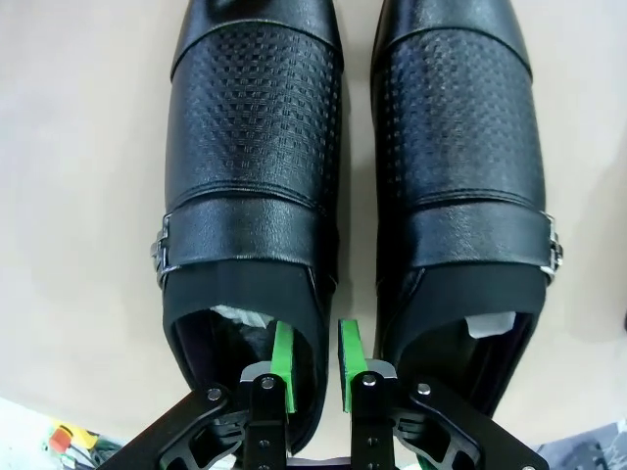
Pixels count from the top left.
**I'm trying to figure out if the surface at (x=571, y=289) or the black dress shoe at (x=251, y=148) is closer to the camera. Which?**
the black dress shoe at (x=251, y=148)

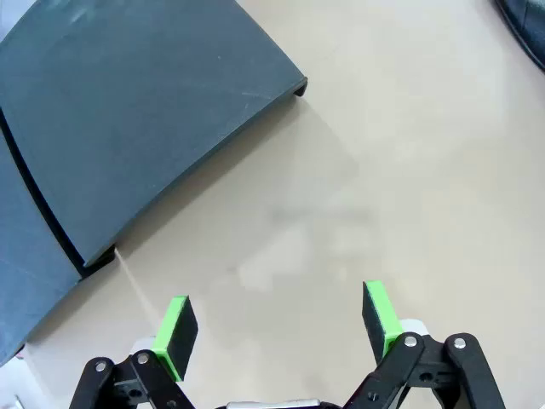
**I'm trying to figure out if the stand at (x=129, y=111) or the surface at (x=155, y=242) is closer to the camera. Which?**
the stand at (x=129, y=111)

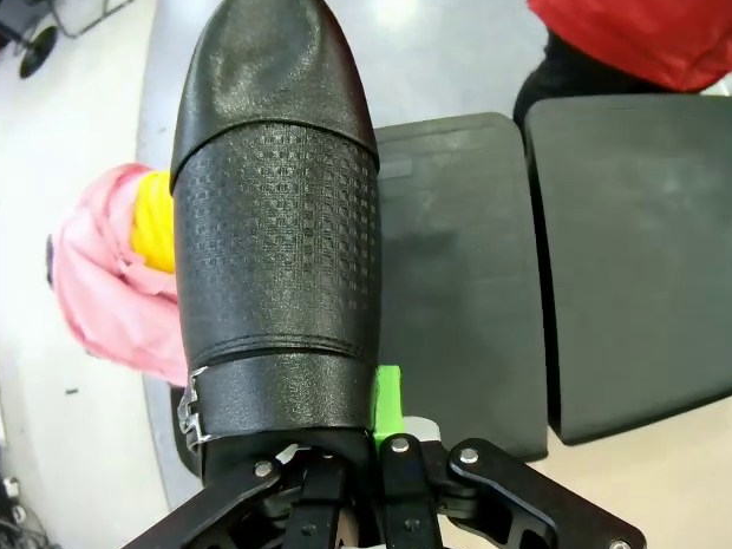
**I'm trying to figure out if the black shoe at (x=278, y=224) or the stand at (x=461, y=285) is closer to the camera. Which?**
the black shoe

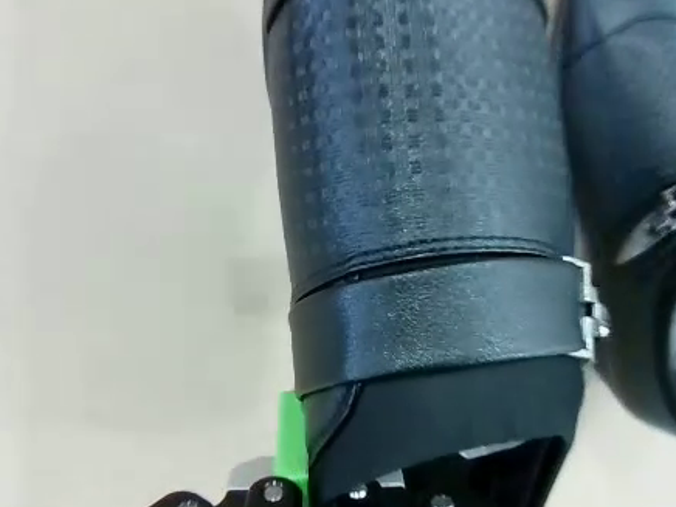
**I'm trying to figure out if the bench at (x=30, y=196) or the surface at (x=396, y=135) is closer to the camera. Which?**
the surface at (x=396, y=135)

